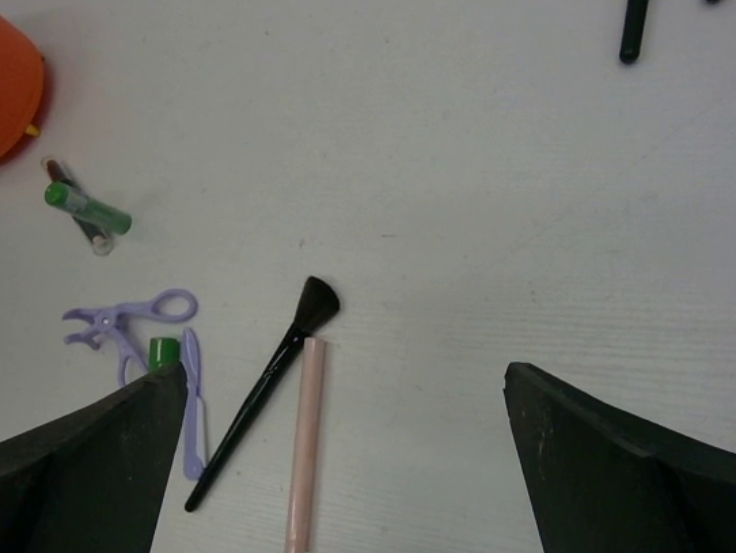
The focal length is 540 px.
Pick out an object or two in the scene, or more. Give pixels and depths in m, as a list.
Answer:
- black brush [264,387]: 0.338 m
- pink stick [304,446]: 0.318 m
- green tube [163,353]: 0.364 m

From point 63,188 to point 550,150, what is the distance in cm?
32.9

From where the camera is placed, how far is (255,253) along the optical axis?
0.38 m

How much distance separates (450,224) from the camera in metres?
0.33

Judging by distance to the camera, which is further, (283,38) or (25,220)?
(25,220)

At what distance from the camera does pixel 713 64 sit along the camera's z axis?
304mm

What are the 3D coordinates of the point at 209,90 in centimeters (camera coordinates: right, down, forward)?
(-12.9, -15.2, 43.5)

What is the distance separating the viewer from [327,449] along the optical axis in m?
0.32

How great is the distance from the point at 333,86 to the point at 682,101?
0.730ft

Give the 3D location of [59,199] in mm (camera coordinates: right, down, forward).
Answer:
(-219, -55, 370)

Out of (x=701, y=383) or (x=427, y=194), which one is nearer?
(x=701, y=383)

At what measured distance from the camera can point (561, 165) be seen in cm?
31.8

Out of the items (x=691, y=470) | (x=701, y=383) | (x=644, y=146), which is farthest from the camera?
(x=644, y=146)

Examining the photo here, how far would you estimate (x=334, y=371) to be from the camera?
0.33 metres

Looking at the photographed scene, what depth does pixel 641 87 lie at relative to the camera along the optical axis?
0.31 meters

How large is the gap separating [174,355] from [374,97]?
9.01 inches

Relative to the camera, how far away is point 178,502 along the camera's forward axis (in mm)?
347

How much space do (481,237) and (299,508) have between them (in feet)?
0.64
